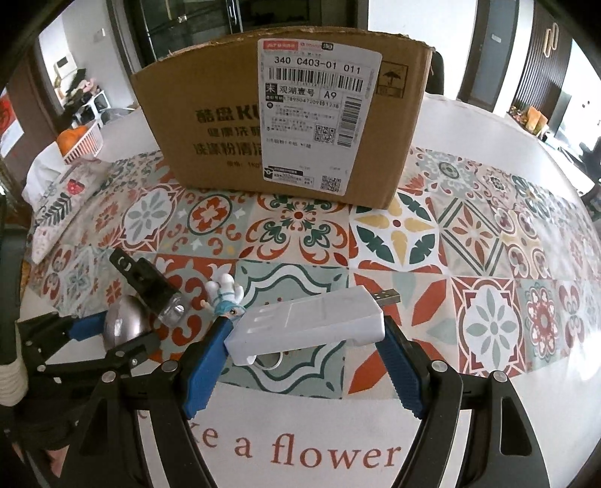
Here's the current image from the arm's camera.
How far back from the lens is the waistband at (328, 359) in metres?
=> I can't tell, because I don't see any waistband.
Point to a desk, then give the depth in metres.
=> (470, 124), 0.324 m
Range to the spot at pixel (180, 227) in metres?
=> Close to 0.215 m.
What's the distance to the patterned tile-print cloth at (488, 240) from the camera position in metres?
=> The camera is 0.190 m from the patterned tile-print cloth at (488, 240).
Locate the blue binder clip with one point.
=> This photo doesn't show any blue binder clip.
